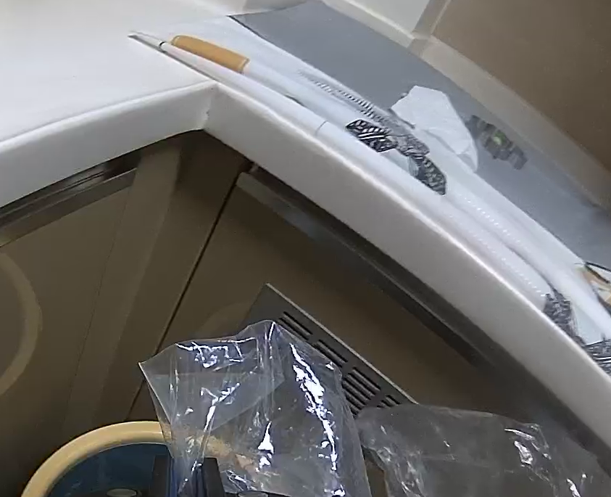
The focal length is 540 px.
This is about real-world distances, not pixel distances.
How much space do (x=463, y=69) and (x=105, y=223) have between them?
69.7 centimetres

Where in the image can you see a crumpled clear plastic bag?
(259, 413)

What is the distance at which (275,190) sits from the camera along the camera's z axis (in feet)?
1.370

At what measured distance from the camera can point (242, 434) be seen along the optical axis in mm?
158

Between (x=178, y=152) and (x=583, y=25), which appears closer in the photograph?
(x=178, y=152)

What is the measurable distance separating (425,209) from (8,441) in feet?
1.373

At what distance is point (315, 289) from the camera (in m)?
0.437

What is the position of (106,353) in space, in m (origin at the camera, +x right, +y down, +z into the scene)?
(-0.209, 0.109, 0.537)

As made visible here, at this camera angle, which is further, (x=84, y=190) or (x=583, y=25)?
(x=583, y=25)

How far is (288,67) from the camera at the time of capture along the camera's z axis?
45.1cm

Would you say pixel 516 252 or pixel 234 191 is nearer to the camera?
pixel 516 252

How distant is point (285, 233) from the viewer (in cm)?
42.9

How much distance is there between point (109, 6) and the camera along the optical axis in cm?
44.3

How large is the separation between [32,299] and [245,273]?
18.1 cm

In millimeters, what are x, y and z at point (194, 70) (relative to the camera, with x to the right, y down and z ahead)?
(-76, -133, 383)

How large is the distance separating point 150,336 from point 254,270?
0.520 feet

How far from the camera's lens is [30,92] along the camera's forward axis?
26.8 centimetres

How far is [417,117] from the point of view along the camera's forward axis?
52.7 centimetres
